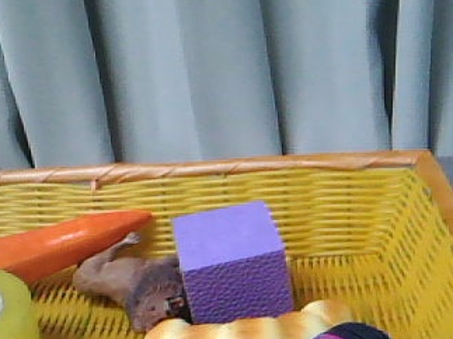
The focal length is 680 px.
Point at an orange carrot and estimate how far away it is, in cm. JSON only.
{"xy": [37, 254], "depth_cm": 45.0}
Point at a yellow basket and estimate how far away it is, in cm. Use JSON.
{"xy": [376, 227], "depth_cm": 47.5}
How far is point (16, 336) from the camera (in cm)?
35.2
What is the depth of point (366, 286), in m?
0.449
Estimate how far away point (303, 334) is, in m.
0.351
